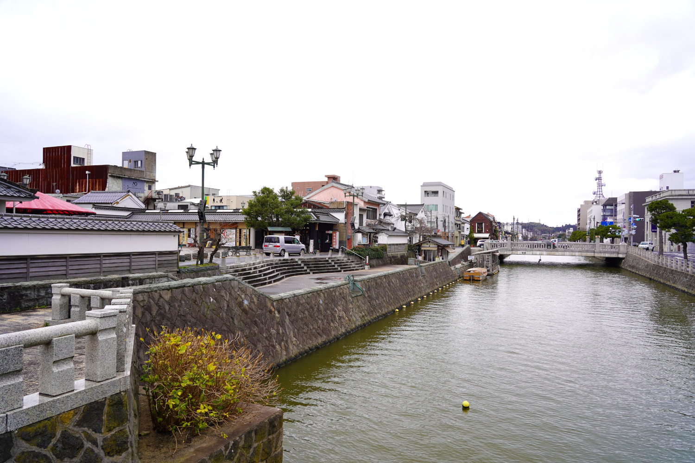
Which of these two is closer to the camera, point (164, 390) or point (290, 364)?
point (164, 390)

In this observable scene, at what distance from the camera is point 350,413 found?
11.3m

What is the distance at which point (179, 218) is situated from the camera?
43.4 metres

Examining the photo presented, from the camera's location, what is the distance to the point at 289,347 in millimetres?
15320

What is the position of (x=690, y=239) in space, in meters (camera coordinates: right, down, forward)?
(32.44, 0.72, 37.69)

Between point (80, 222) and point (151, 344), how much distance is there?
8.38 metres

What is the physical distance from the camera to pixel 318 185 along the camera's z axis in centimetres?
7844

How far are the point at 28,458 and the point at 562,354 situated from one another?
1837cm

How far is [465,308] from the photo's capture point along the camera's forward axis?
28.9 m

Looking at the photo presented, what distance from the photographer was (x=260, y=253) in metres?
35.0

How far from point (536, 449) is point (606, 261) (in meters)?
69.5

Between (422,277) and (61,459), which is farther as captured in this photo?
(422,277)

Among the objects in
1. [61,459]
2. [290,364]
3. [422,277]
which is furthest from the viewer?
[422,277]

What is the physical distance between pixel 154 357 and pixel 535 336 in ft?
61.6

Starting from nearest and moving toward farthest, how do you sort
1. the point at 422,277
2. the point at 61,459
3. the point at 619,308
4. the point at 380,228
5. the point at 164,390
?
1. the point at 61,459
2. the point at 164,390
3. the point at 619,308
4. the point at 422,277
5. the point at 380,228

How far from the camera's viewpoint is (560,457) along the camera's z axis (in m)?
9.46

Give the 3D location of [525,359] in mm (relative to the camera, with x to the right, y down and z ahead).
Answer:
(7391, 5296, 16516)

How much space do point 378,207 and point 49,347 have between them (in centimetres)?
5393

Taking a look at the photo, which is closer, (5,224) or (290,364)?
(5,224)

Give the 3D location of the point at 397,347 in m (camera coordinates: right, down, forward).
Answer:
(2.27, 5.29, 18.14)

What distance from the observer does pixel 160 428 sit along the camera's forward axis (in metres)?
6.82

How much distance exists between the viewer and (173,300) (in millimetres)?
11109

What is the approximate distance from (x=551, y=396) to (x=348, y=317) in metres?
10.3
